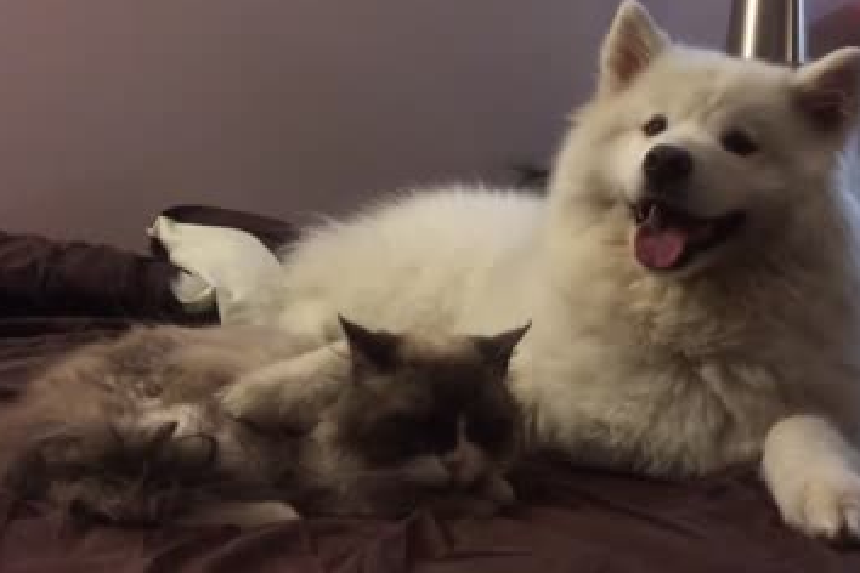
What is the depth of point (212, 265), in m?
2.090
